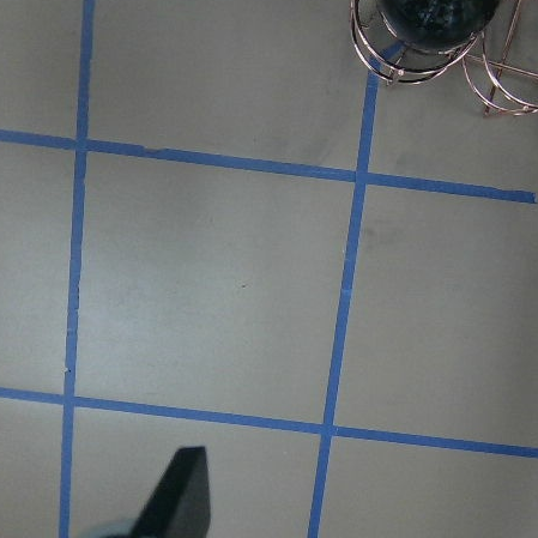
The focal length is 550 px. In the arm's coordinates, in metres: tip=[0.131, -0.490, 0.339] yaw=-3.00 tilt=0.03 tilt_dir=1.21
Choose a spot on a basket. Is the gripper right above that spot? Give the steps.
Basket: at (520, 35)
Going straight down, the gripper lands at: (351, 271)
Offset right in the picture ≈ 0.144 m
Offset up in the picture ≈ 0.199 m
Picture right, in the arm's axes = (cos(yaw), sin(yaw)) = (cos(-3.00), sin(-3.00)) = (-0.990, -0.141)
Picture up, in the arm's axes = (-sin(yaw), cos(yaw)) = (0.141, -0.990)
Move = offset right × picture right + offset up × picture up = 0.144 × (-0.990, -0.141) + 0.199 × (0.141, -0.990) = (-0.115, -0.217) m
Goal = tip + move = (0.131, -0.490) + (-0.115, -0.217) = (0.016, -0.707) m
Distance to move = √((-0.115)² + (-0.217)²) = 0.246 m
Lined up (within 0.02 m)? 0.246 ≥ 0.02, so no
